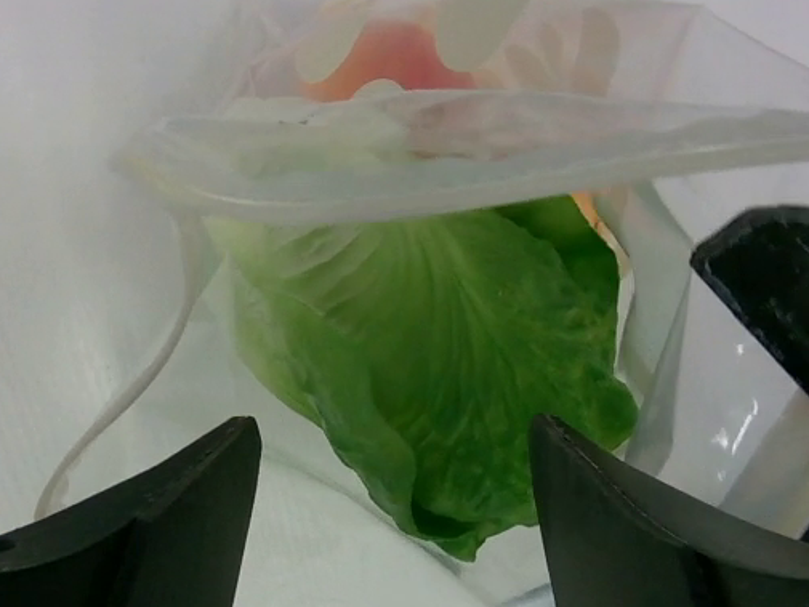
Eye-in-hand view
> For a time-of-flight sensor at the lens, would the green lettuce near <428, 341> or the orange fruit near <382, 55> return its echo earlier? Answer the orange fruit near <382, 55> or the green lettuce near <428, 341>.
The green lettuce
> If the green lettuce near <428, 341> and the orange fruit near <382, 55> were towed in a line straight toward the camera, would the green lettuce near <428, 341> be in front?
Yes
